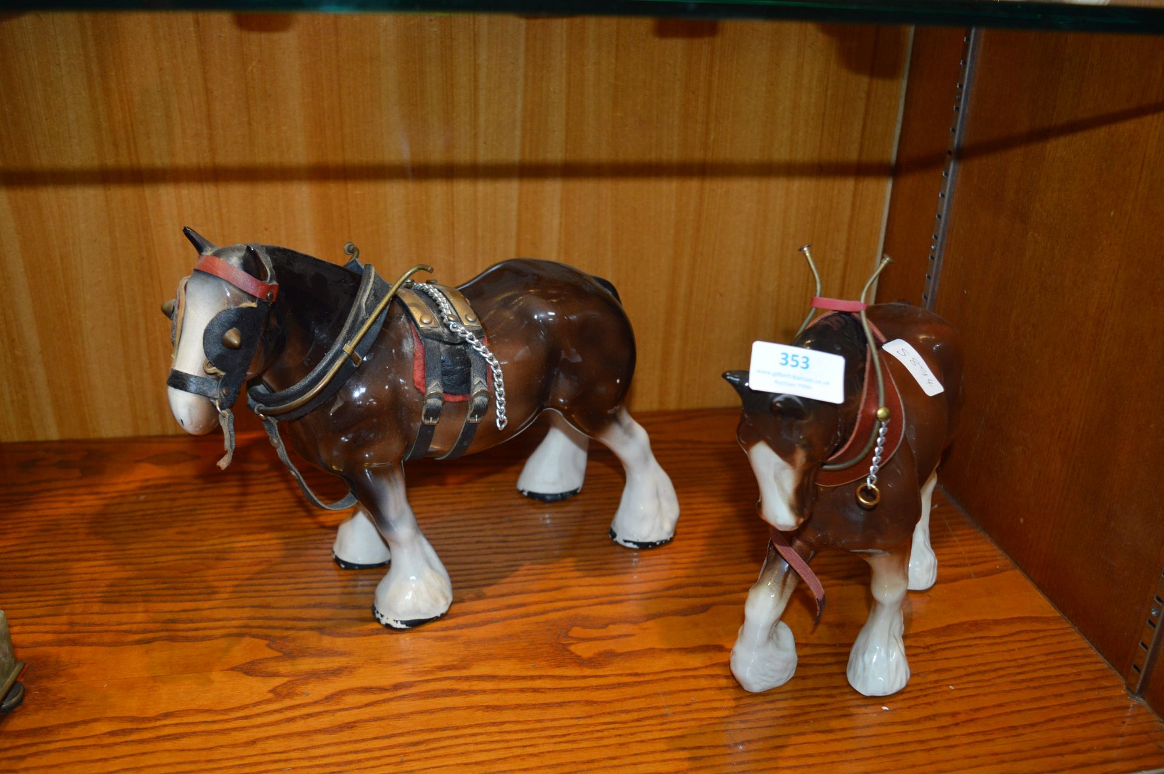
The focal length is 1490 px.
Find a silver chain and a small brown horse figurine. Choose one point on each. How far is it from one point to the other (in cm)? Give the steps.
Silver chain: at (473, 343), depth: about 73.5 cm
Small brown horse figurine: at (387, 400), depth: about 72.3 cm
Gap in the image plane: about 5.0 cm
Depth gap = 73.5 - 72.3 = 1.2 cm
Total distance = sqrt(gap in the image plane^2 + depth gap^2) = sqrt(5.0^2 + 1.2^2) = 5.1 cm
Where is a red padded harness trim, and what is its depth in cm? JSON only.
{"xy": [869, 422], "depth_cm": 63.7}
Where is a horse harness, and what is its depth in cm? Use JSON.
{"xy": [433, 356], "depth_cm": 73.0}
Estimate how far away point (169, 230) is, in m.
0.871
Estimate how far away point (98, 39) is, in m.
0.814
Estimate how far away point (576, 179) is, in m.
0.897
